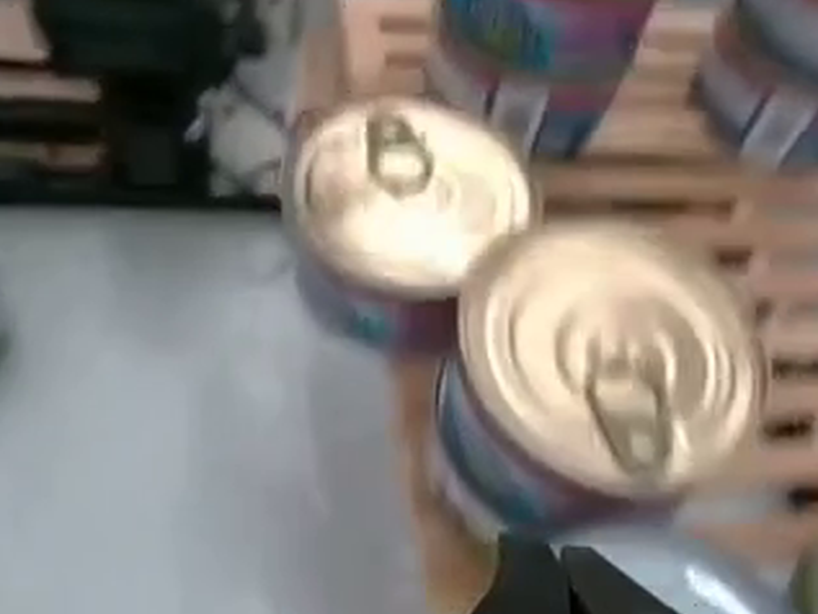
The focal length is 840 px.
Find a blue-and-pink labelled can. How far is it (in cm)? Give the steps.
Position in the image: (550, 19)
Edges: (439, 23), (643, 23)
Apparent span = 643 − 439 = 204 px
Real span ≈ 7.4 cm
Distance from the camera = focal length × real span / apparent span = 840 × 7.4 / 204 = 30.5 cm
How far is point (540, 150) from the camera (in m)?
0.34
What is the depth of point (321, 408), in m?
0.47
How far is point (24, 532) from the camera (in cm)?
39.8
